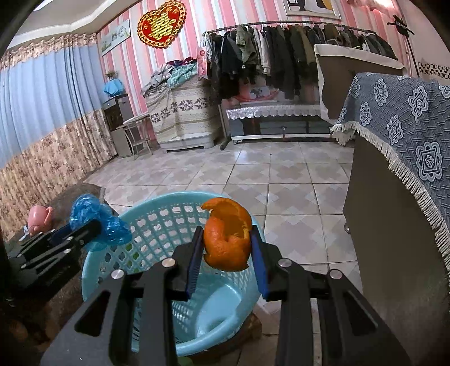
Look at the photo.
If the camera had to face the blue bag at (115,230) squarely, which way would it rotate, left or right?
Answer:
Left.
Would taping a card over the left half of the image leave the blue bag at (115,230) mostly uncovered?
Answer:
No.
